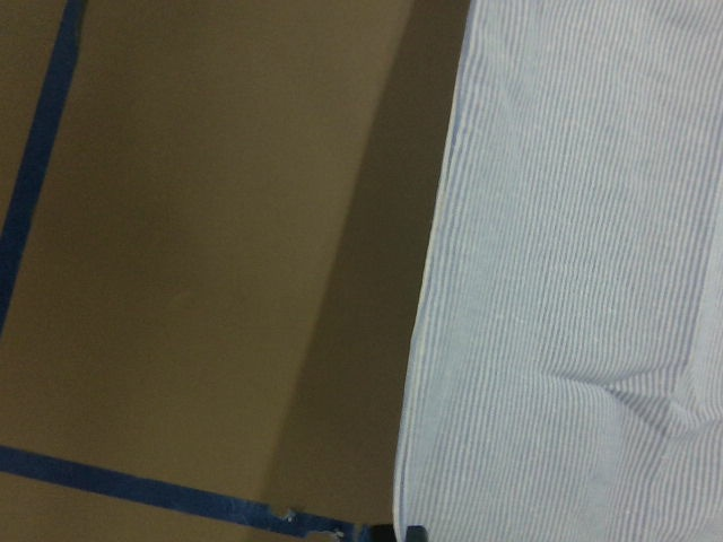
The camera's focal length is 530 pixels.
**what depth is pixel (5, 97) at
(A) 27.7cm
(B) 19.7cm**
(B)

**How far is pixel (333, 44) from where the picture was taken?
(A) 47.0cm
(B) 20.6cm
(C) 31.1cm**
(B)

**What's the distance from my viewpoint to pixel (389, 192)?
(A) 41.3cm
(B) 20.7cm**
(B)

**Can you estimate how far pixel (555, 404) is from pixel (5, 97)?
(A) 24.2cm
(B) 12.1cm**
(A)

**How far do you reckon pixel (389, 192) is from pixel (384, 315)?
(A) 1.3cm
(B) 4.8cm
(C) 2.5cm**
(B)

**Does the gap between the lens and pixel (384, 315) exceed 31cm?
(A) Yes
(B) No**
(B)

